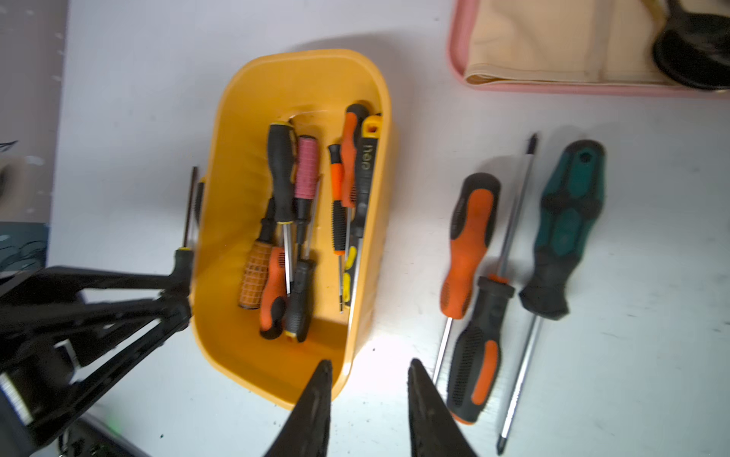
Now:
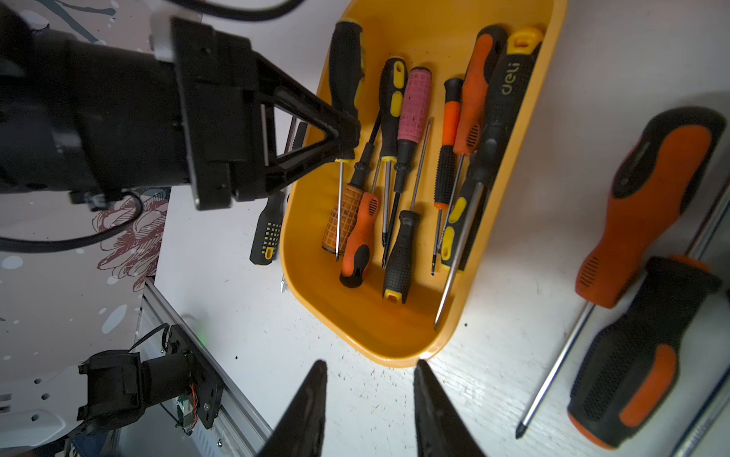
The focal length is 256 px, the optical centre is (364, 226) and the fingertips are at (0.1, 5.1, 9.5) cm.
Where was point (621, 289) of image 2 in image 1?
[465, 304]
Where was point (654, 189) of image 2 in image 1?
[469, 232]
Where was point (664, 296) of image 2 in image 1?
[486, 306]
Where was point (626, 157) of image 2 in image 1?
[454, 208]
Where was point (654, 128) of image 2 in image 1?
[464, 189]
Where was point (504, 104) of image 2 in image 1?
[366, 177]
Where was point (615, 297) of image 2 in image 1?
[462, 310]
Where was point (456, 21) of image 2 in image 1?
[328, 97]
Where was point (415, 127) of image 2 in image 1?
[307, 187]
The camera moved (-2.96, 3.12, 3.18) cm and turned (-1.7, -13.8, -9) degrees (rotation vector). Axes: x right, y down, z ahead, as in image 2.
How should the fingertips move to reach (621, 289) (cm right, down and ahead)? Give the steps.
Match in image 1: (465, 304)
Lens distortion: small
Corrected for the turn = (465, 304) rotated by (1.7, 13.8, 9) degrees = (528, 327)
Parallax in x = 528 − 621 = -93 px
Pixels from centre = 528 − 364 = 164 px
Depth = (focal length × move right − pixels from centre × move ahead) ÷ parallax = (256 × (-2.96) − 164 × 3.18) ÷ (-93) = (-757.76 − 521.52) ÷ (-93) = -1279.28 ÷ (-93) = 13.8 cm
Right of the camera ≈ 13.9 cm
Down from the camera ≈ 3.2 cm
From the fingertips = (right, down, depth) − fingertips = (13.9, 3.2, 13.8) − (0.1, 5.1, 9.5) = (13.8, -1.9, 4.3) cm
Between the fingers? no
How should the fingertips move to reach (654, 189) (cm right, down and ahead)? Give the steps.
Match in image 1: (469, 232)
Lens distortion: small
Corrected for the turn = (469, 232) rotated by (1.7, 13.8, 9) degrees = (548, 249)
Parallax in x = 548 − 654 = -106 px
Pixels from centre = 548 − 364 = 184 px
Depth = (focal length × move right − pixels from centre × move ahead) ÷ parallax = (256 × (-2.96) − 184 × 3.18) ÷ (-106) = (-757.76 − 585.12) ÷ (-106) = -1342.88 ÷ (-106) = 12.7 cm
Right of the camera = (x − centre x) × depth ÷ focal length = (654 − 364) × 12.7 ÷ 256 = 14.4 cm
Down from the camera = (y − centre y) × depth ÷ focal length = (189 − 226) × 12.7 ÷ 256 = -1.8 cm
From the fingertips = (right, down, depth) − fingertips = (14.4, -1.8, 12.7) − (0.1, 5.1, 9.5) = (14.3, -6.9, 3.2) cm
Between the fingers? no
